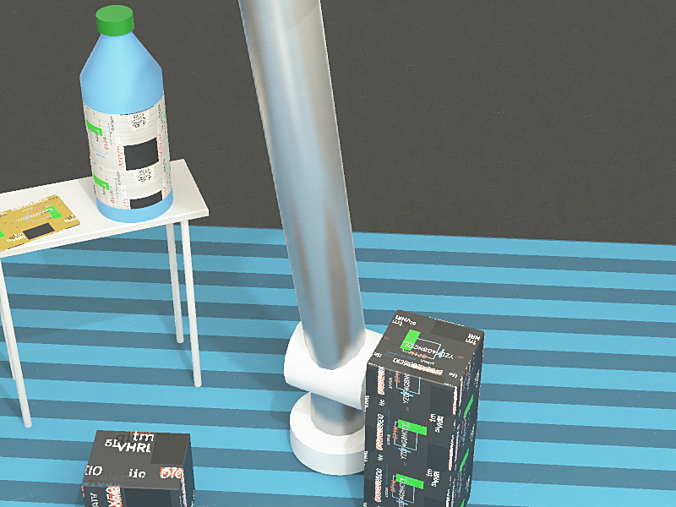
Query: how far away is the bottle located at x=126, y=122 from the camera in this shot
[millimeters] Just the number.
Result: 1123
Query: What is the depth value of the box located at x=139, y=470? [millimeters] Just the number.
Result: 1137
Query: Who is nearer to the camera, the spot at pixel x=406, y=401 or the spot at pixel x=40, y=337?
Result: spot at pixel x=406, y=401
Query: Depth estimate for the spot at pixel x=177, y=206, please. [millimeters] Just the number.
Result: 1206
